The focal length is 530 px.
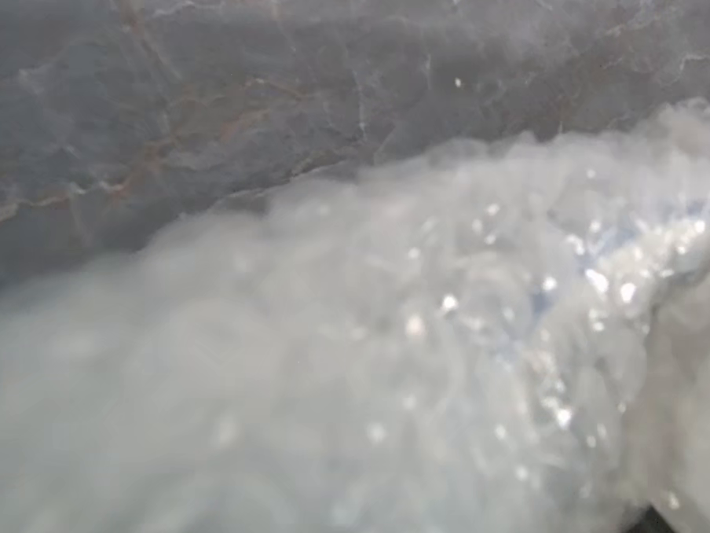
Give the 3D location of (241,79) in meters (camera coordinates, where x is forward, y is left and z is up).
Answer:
(0.116, 0.023, 0.037)

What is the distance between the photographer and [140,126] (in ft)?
0.368

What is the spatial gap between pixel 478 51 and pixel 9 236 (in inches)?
4.07

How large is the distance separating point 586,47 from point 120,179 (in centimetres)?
11.8

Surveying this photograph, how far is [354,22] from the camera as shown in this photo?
0.122 metres

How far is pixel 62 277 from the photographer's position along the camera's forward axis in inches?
4.26

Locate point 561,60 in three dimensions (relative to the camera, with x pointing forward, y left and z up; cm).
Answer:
(13.3, -5.7, 5.3)

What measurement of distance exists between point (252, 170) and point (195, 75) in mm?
21

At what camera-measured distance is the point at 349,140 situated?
0.393ft

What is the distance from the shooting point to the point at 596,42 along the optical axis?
0.447ft

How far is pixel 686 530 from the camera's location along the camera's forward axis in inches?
3.76

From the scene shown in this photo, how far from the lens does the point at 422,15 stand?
12.6cm

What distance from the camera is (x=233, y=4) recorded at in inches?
4.61

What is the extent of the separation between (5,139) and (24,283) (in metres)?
0.024

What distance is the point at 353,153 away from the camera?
120 mm

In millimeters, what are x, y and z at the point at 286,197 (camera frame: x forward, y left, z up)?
(116, 13, 14)
